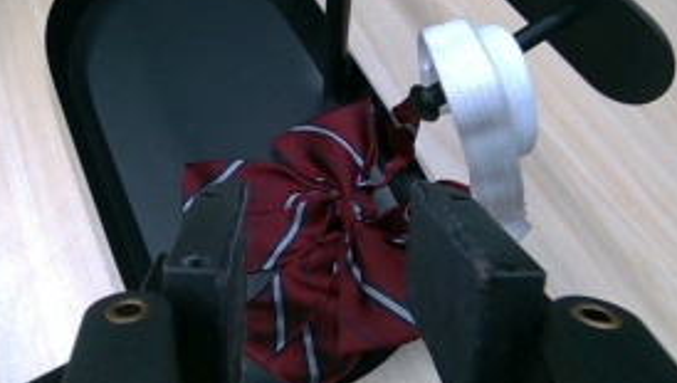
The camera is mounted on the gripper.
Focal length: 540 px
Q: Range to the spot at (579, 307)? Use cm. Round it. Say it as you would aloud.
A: Seven centimetres
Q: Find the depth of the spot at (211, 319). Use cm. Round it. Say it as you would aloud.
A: Seven centimetres
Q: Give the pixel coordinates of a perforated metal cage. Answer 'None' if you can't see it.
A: None
